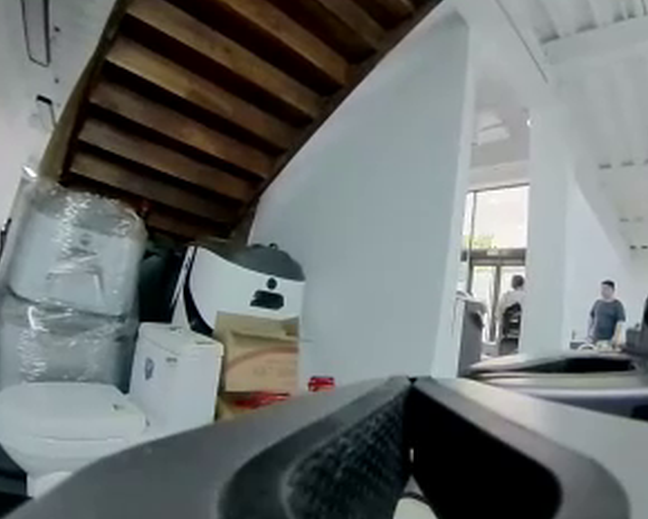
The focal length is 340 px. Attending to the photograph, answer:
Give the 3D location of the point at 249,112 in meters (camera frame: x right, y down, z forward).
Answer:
(-0.481, -0.874, 1.959)

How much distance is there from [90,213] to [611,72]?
2.976 metres

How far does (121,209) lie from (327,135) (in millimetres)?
1232

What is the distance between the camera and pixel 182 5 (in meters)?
1.434

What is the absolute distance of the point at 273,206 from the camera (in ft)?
7.551

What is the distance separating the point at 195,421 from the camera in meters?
1.100

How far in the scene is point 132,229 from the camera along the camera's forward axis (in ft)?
4.473

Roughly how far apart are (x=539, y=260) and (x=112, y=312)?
2.098 meters

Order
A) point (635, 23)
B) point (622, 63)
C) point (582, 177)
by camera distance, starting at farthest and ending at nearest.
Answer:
point (582, 177)
point (622, 63)
point (635, 23)

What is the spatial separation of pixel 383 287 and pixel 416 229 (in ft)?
0.956

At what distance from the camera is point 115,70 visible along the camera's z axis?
1.604 metres

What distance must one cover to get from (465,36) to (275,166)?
1.440m

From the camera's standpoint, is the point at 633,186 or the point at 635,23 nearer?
the point at 635,23

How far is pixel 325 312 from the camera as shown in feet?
5.505

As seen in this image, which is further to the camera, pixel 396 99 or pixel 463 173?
pixel 396 99

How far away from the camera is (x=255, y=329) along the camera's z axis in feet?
4.401

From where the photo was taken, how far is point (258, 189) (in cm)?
242.4

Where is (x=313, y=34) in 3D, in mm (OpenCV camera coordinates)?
(-102, -1216, 1623)

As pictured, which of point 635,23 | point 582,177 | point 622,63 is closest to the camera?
point 635,23

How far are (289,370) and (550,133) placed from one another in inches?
80.17

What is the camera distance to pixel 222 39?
1578 millimetres

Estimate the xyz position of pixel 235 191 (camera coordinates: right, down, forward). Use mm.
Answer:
(-642, -477, 2417)

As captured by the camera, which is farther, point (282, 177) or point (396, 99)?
point (282, 177)
